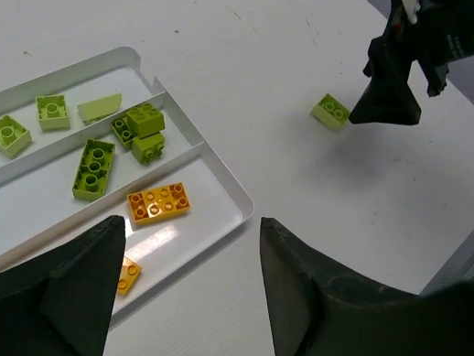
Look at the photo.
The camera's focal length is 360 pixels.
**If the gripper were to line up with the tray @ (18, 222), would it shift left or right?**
left

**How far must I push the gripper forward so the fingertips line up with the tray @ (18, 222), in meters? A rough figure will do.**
0.12

